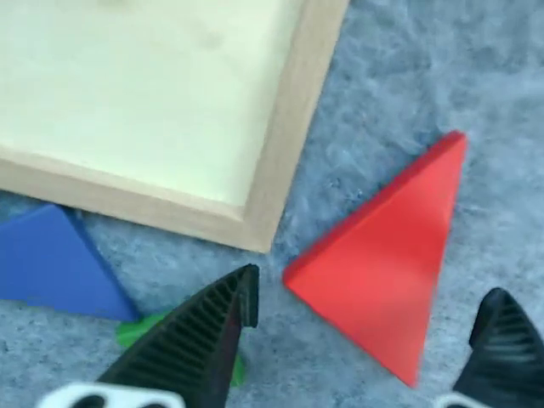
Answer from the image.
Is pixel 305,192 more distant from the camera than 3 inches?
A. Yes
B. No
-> A
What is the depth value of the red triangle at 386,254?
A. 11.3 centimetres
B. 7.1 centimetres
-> A
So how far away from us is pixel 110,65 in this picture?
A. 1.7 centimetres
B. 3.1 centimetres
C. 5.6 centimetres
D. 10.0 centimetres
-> D
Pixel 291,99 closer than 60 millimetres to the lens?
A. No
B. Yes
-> A
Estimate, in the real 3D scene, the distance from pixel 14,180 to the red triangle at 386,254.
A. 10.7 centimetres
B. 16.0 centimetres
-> A
